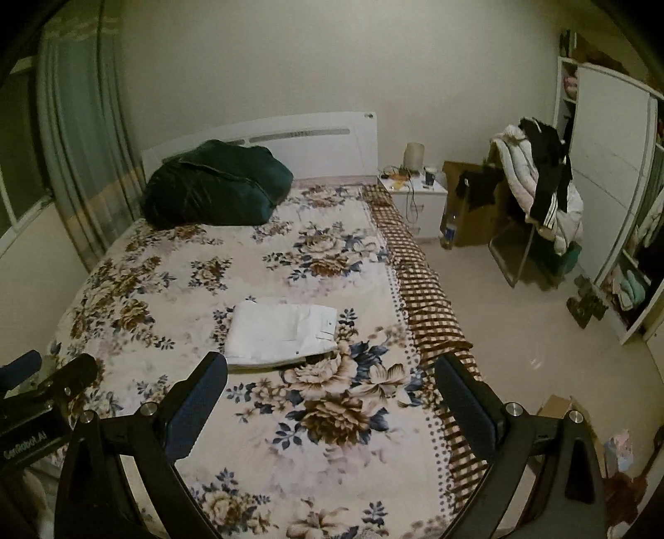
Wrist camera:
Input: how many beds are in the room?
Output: there is one bed.
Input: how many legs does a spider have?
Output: a spider has eight legs.
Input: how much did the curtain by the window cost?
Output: i can't tell what the curtain cost from a photo.
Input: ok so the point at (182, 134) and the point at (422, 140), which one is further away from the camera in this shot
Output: point at (422, 140)
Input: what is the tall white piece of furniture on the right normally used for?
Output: it's a wardrobe, normally used for storing clothes and other belongings.
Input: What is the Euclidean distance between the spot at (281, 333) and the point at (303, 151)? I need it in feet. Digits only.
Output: 4.5
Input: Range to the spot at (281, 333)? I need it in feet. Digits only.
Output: 2.2
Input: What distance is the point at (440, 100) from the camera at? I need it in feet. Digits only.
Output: 4.5
